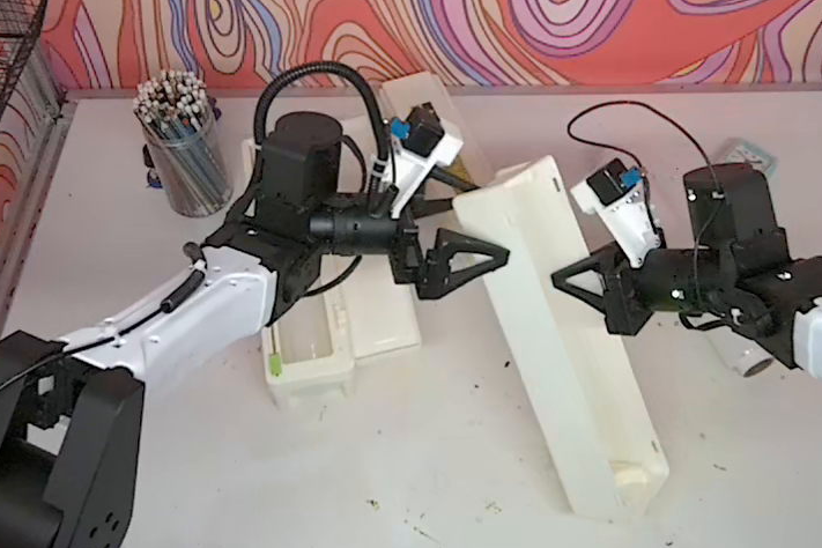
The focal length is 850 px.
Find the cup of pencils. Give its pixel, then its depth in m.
(176, 113), 0.954 m
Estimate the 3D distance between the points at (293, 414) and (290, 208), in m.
0.325
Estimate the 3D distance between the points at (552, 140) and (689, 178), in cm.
12.0
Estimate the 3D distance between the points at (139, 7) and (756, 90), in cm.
89.9
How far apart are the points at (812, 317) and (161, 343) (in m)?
0.442
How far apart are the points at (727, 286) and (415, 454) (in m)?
0.394
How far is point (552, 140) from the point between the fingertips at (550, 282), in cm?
16.6
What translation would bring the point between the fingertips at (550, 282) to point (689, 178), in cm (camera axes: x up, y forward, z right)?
10.4, -12.9, 9.6
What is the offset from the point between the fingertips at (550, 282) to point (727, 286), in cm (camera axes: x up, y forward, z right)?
1.8, -16.5, 11.5
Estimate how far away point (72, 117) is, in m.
1.218
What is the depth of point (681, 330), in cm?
75.8
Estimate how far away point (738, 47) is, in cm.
122.0
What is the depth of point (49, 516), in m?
0.462
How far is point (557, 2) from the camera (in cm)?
116.4
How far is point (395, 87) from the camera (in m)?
1.214
